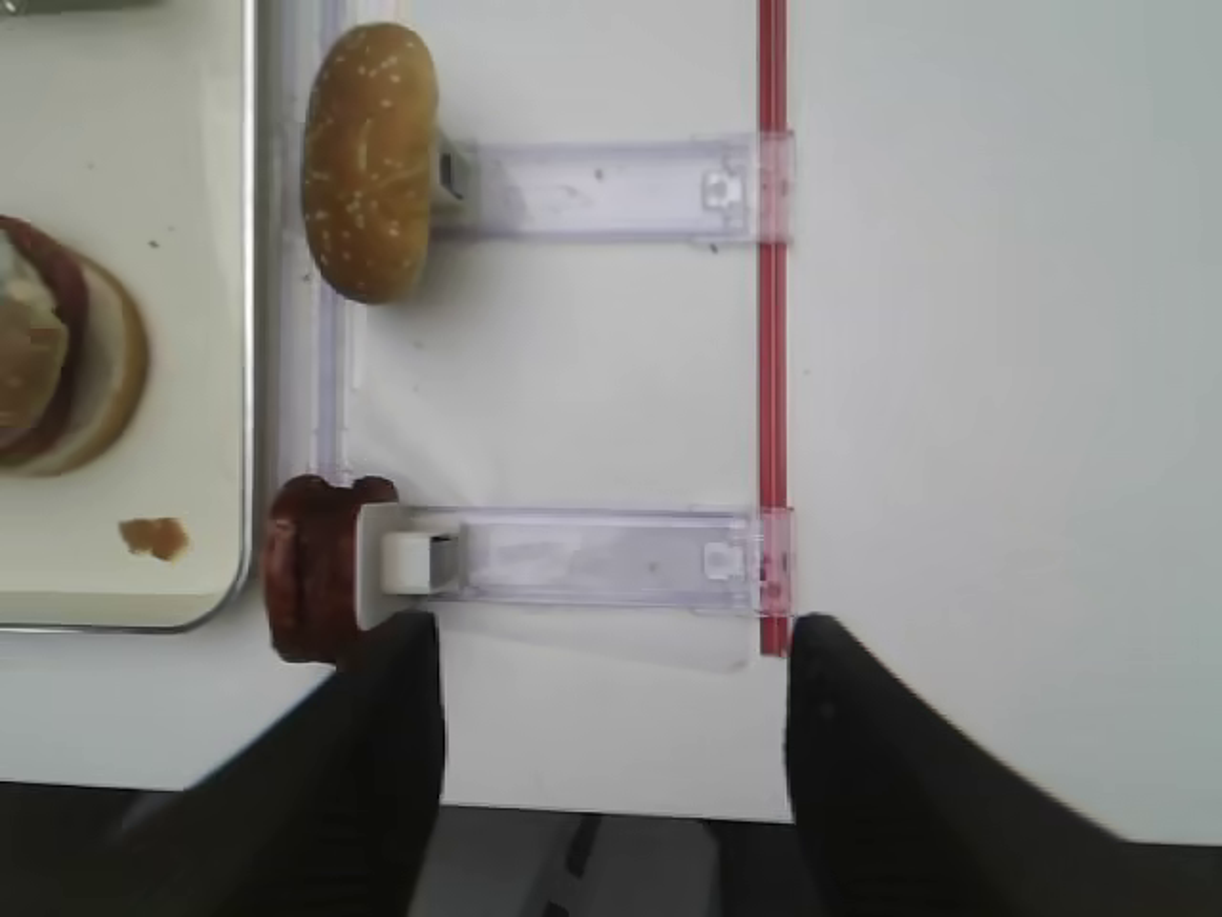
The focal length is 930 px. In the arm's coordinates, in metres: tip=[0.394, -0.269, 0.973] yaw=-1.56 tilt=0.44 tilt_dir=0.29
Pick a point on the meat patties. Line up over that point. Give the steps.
Meat patties: pixel (306, 566)
Where the gripper would land: (686, 545)
Error right in the image ≈ -0.116 m
Error up in the image ≈ -0.005 m
Image right, in the arm's axes = (cos(yaw), sin(yaw)) = (cos(-1.56), sin(-1.56)) = (0.011, -1.000)
Image up, in the arm's axes = (-sin(yaw), cos(yaw)) = (1.000, 0.011)
Move = error right × image right + error up × image up = -0.116 × (0.011, -1.000) + (-0.005) × (1.000, 0.011) = (-0.006, 0.116) m
New position = tip + move = (0.394, -0.269) + (-0.006, 0.116) = (0.388, -0.153) m
Length of the move = √((-0.006)² + 0.116²) = 0.116 m
Already lined up (within 0.02 m)? 0.116 ≥ 0.02, so no
